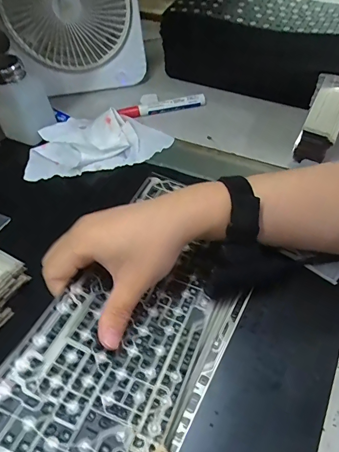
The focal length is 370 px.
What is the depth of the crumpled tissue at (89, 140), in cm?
48.4
